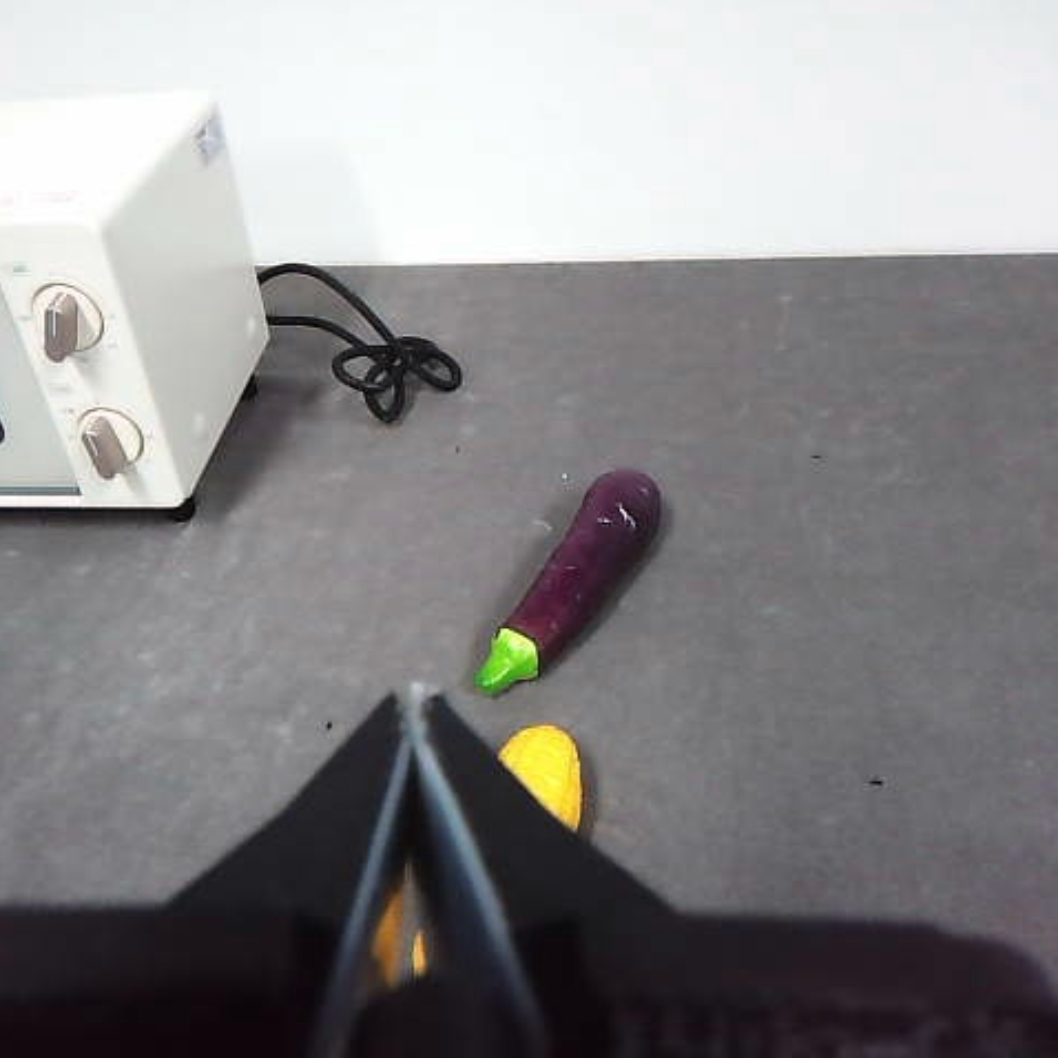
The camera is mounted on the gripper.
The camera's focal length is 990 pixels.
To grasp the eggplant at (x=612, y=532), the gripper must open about 0.035 meters.
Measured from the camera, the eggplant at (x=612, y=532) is 0.521 meters away.
